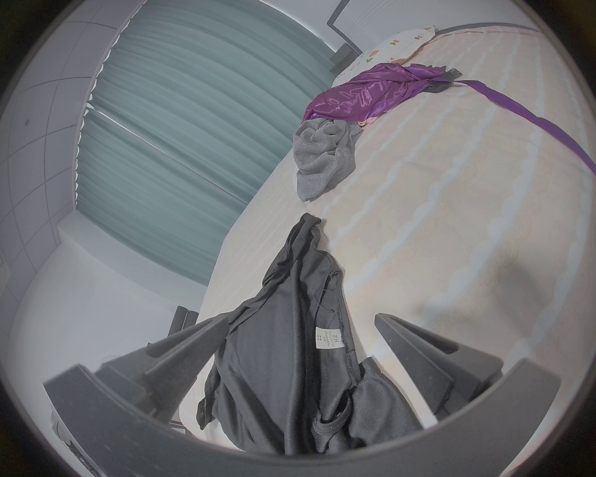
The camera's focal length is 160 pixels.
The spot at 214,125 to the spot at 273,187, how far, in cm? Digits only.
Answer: 102.5
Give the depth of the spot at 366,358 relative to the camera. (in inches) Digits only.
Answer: 4.6
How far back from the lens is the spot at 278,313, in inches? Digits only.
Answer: 10.0
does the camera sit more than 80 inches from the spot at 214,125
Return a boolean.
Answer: False
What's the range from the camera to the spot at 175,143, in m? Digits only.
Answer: 1.158
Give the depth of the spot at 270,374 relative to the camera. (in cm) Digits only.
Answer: 19.2
